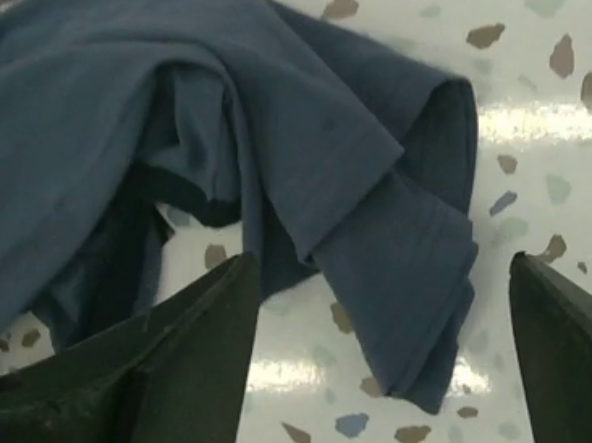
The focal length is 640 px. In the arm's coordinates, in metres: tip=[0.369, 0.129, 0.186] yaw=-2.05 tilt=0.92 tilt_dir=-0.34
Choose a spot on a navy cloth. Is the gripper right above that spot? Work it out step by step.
Navy cloth: pixel (225, 104)
Going straight down, the gripper lands at: (444, 242)
Error right in the image ≈ -0.083 m
Error up in the image ≈ 0.057 m
Image right, in the arm's axes = (cos(yaw), sin(yaw)) = (cos(-2.05), sin(-2.05)) = (-0.461, -0.887)
Image up, in the arm's axes = (-sin(yaw), cos(yaw)) = (0.887, -0.461)
Move = error right × image right + error up × image up = -0.083 × (-0.461, -0.887) + 0.057 × (0.887, -0.461) = (0.089, 0.047) m
Goal = tip + move = (0.369, 0.129) + (0.089, 0.047) = (0.458, 0.176) m
Length of the move = √(0.089² + 0.047²) = 0.101 m
Lined up (within 0.02 m)? 0.101 ≥ 0.02, so no
